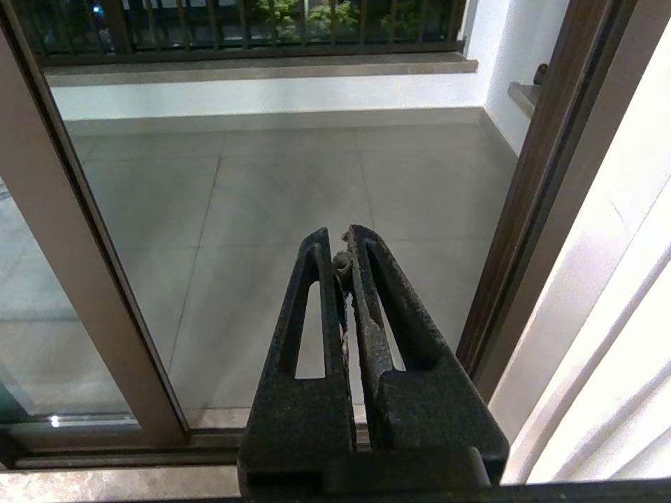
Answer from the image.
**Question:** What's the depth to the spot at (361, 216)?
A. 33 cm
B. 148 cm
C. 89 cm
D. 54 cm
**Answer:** B.

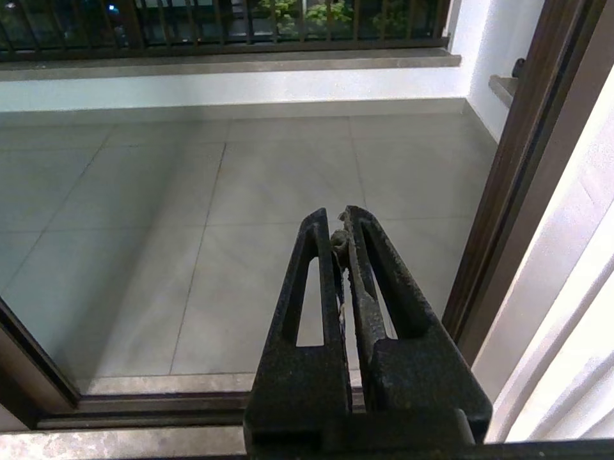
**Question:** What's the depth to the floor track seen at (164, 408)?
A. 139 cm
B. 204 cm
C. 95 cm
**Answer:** C.

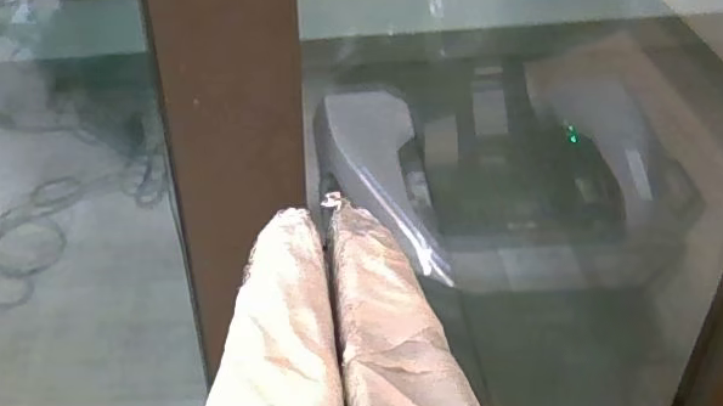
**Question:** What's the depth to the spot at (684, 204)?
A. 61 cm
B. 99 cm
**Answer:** A.

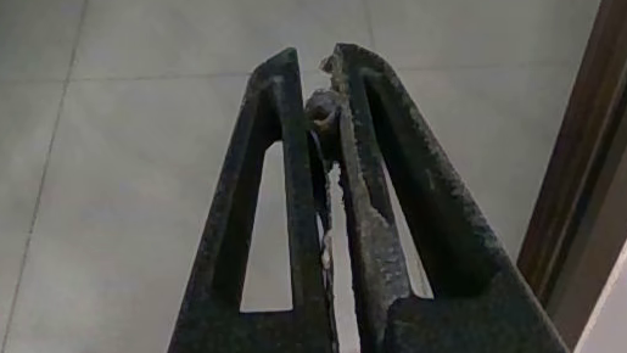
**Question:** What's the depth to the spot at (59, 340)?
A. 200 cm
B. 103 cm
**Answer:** B.

